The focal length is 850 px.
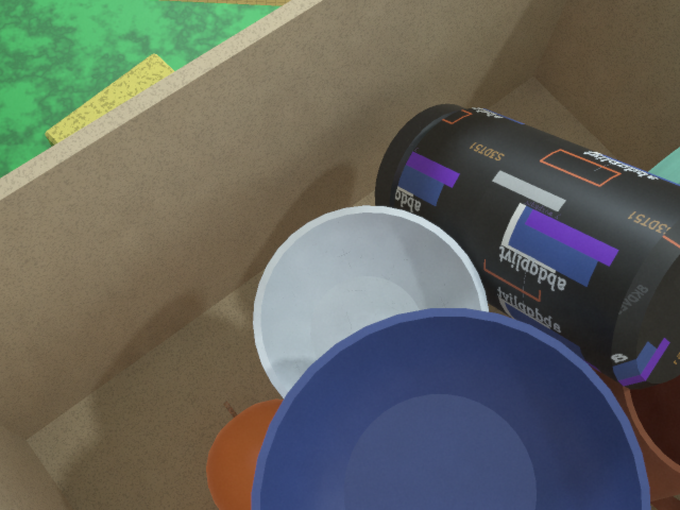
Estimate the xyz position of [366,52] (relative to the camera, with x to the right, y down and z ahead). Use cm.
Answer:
(1.1, -8.9, 37.3)

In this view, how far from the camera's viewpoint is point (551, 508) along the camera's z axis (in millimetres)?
314

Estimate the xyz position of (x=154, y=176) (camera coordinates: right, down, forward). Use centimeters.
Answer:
(-7.3, -3.1, 33.4)

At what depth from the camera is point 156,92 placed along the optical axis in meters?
0.30

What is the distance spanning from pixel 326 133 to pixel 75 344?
157 mm

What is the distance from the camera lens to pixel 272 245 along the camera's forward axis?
0.48 m

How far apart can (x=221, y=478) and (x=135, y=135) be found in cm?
18.2

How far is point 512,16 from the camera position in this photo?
0.46 m

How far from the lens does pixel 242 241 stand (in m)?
0.45

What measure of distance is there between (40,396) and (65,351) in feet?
0.13

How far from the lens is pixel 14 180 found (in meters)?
0.28

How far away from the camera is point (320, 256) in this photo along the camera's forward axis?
1.192ft

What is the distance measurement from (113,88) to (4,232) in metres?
0.25

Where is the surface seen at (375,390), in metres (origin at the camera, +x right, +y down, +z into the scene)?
(0.013, 0.051, 0.316)

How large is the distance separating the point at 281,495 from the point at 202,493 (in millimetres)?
172

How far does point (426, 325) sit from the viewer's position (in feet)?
0.98

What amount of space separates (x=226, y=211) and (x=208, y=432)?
0.443 feet

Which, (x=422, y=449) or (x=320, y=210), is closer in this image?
(x=422, y=449)

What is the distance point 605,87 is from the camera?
1.685 feet

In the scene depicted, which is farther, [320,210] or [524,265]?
[320,210]
